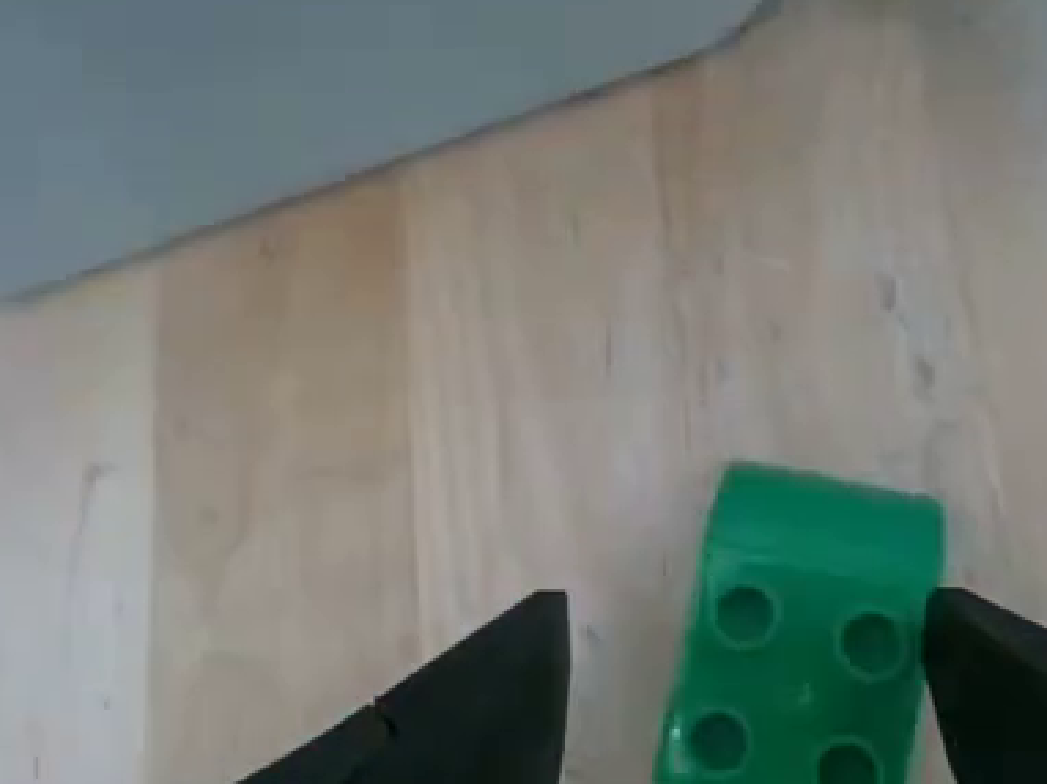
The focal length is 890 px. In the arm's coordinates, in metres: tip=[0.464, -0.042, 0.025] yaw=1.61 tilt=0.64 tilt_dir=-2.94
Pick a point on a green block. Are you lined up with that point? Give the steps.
Green block: at (796, 692)
Spot straight below the gripper: (744, 625)
Error right in the picture ≈ 0.007 m
Error up in the picture ≈ -0.008 m
Picture right, in the arm's axes = (cos(yaw), sin(yaw)) = (cos(1.61), sin(1.61)) = (-0.039, 0.999)
Picture up, in the arm's axes = (-sin(yaw), cos(yaw)) = (-0.999, -0.039)
Move = error right · picture right + error up · picture up = 0.007 · (-0.039, 0.999) + (-0.008) · (-0.999, -0.039) = (0.008, 0.007) m
Goal = tip + move = (0.464, -0.042) + (0.008, 0.007) = (0.472, -0.035) m
Length of the move = √(0.008² + 0.007²) = 0.011 m
Lined up (within 0.02 m)? 0.011 < 0.02, so yes
